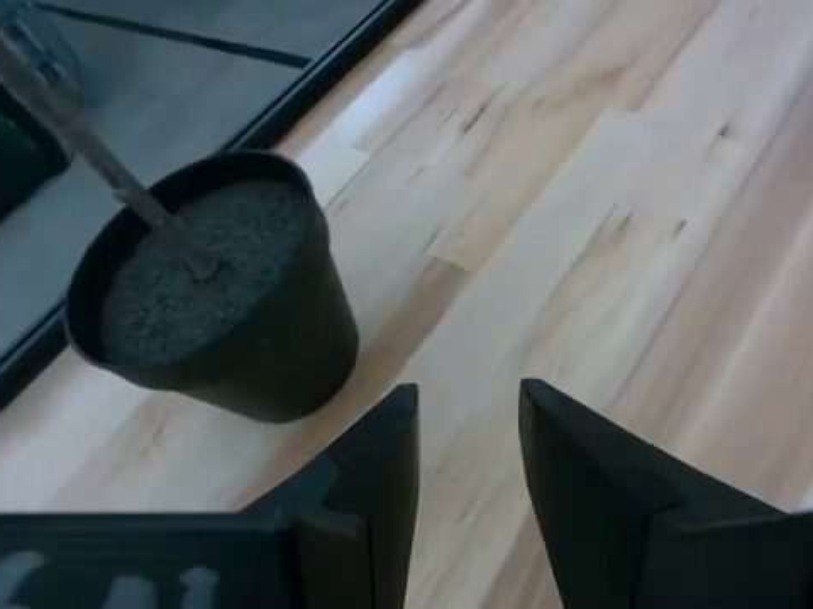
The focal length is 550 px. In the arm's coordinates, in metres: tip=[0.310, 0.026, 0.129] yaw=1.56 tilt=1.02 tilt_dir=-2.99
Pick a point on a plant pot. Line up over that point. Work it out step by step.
Plant pot: at (268, 369)
Spot straight below the gripper: (528, 566)
Offset right in the image ≈ -0.097 m
Offset up in the image ≈ 0.071 m
Image right, in the arm's axes = (cos(yaw), sin(yaw)) = (cos(1.56), sin(1.56)) = (0.011, 1.000)
Image up, in the arm's axes = (-sin(yaw), cos(yaw)) = (-1.000, 0.011)
Move = offset right × image right + offset up × image up = -0.097 × (0.011, 1.000) + 0.071 × (-1.000, 0.011) = (-0.072, -0.096) m
Goal = tip + move = (0.310, 0.026) + (-0.072, -0.096) = (0.238, -0.070) m
Length of the move = √((-0.072)² + (-0.096)²) = 0.120 m
Lined up to begin with (within 0.02 m)? 0.120 ≥ 0.02, so no
